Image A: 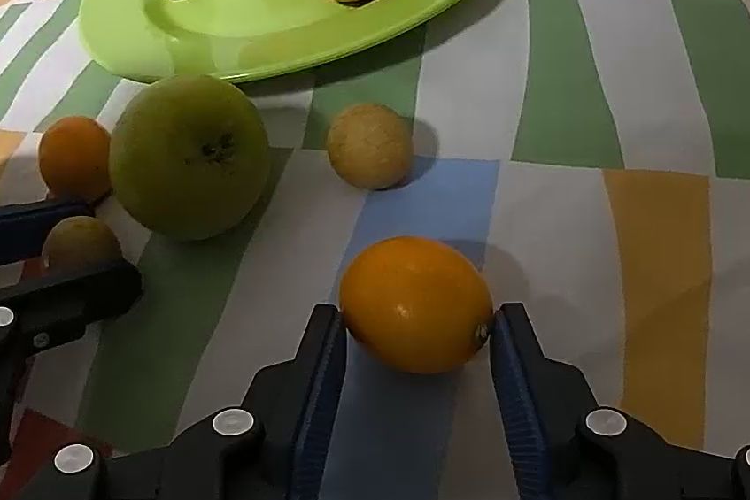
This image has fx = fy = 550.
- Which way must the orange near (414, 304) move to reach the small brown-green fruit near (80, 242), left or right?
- Left.
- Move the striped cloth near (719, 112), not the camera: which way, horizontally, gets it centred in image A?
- Left.
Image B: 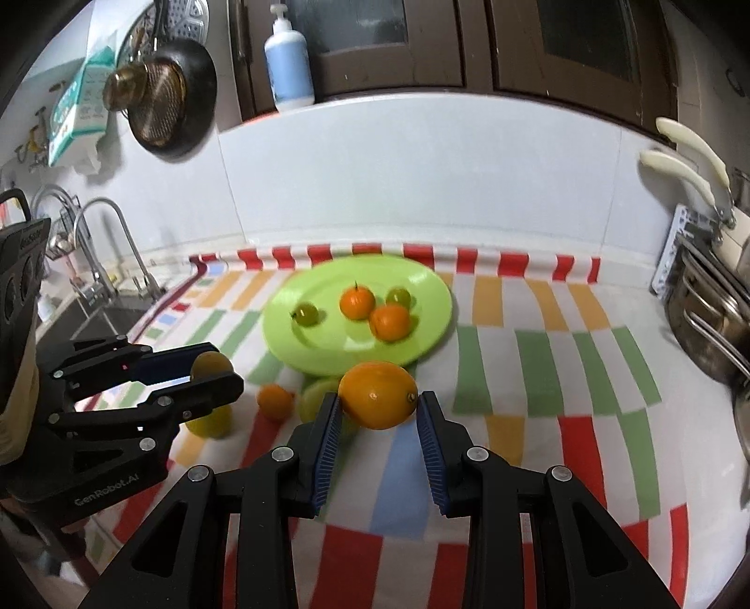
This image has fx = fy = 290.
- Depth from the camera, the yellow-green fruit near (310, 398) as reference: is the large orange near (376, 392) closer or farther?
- Closer.
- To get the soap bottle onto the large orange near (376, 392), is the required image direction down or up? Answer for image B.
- Down.
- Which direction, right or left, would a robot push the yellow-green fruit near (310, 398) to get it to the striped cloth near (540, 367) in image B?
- Right.
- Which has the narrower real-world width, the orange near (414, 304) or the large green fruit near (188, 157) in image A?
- The orange.
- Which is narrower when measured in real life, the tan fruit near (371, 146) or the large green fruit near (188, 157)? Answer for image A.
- The tan fruit.
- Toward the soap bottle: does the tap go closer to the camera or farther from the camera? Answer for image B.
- Closer.
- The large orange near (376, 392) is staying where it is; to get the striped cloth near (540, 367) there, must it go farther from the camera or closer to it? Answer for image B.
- Closer.
